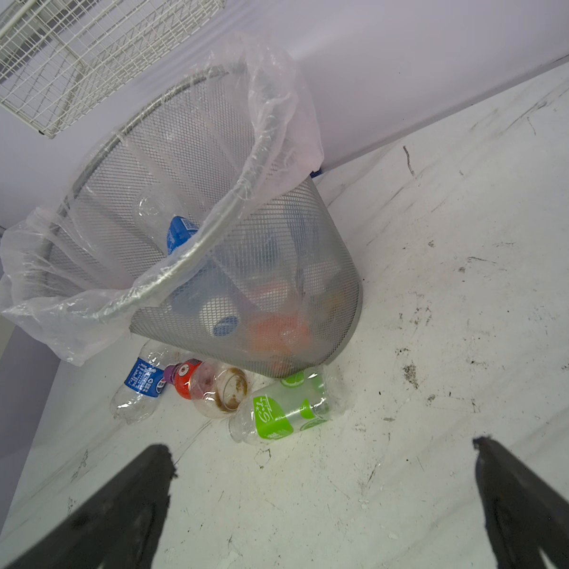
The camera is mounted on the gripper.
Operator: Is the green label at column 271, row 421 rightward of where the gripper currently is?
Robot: No
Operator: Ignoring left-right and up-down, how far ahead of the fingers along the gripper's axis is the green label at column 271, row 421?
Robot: ~197 millimeters
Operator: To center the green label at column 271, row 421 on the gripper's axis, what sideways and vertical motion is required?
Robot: Left: 50 millimeters, down: 219 millimeters
